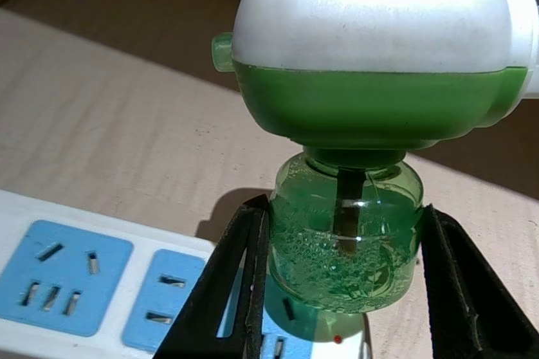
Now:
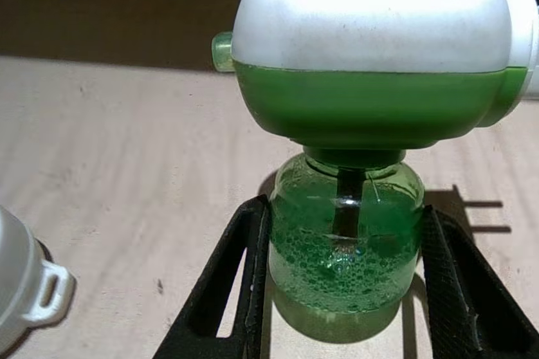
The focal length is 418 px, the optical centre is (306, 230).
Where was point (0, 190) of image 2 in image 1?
hidden
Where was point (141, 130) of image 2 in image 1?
hidden
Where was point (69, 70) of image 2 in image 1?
hidden
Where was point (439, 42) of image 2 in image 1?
moved
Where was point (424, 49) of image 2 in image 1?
moved
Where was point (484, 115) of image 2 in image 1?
on the gripper
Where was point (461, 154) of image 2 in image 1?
out of view
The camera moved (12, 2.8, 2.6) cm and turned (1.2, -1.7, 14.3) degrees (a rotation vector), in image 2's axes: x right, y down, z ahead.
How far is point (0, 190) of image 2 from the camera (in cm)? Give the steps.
Same point in image 1: hidden, so can't triangulate
Estimated depth ≈ 16.2 cm
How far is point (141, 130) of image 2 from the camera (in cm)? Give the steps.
Same point in image 1: hidden, so can't triangulate
Estimated depth ≈ 18.3 cm
